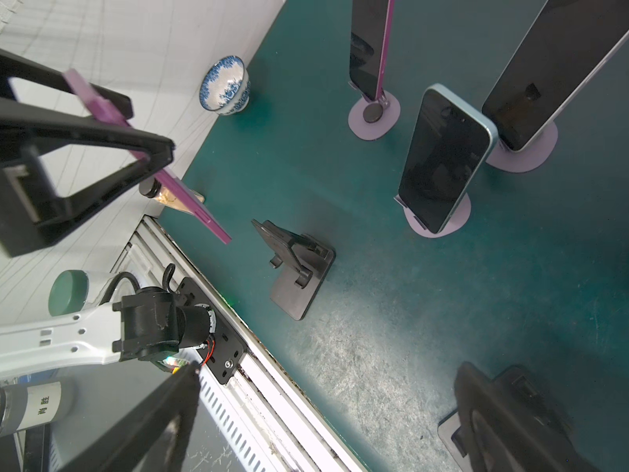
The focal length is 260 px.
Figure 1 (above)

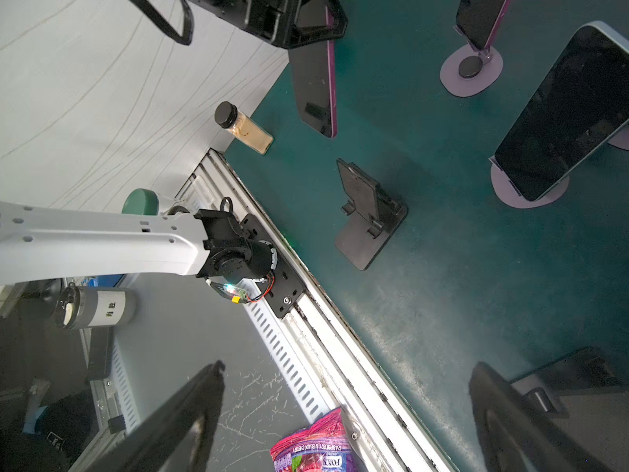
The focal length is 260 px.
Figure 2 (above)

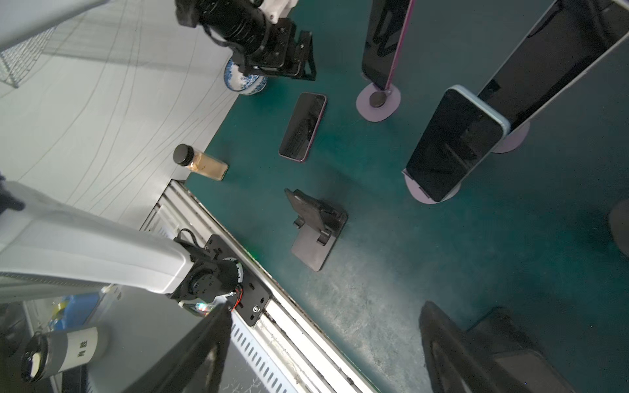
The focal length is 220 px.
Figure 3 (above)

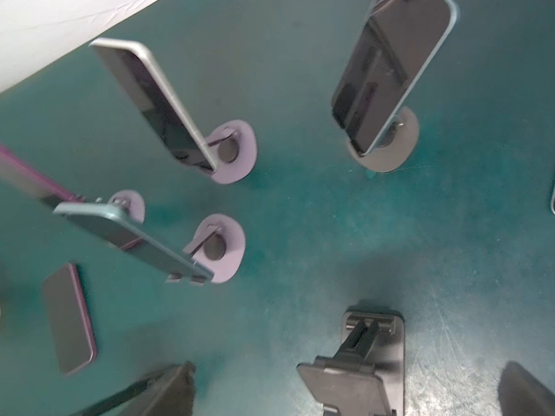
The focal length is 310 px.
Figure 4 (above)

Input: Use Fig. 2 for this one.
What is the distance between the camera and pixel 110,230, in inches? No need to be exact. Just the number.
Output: 11
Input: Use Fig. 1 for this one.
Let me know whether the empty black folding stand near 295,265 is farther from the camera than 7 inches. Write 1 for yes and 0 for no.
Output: 1
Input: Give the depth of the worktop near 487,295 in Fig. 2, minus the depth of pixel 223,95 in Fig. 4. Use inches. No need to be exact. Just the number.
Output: -7
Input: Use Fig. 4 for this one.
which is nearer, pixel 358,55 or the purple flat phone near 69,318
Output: pixel 358,55
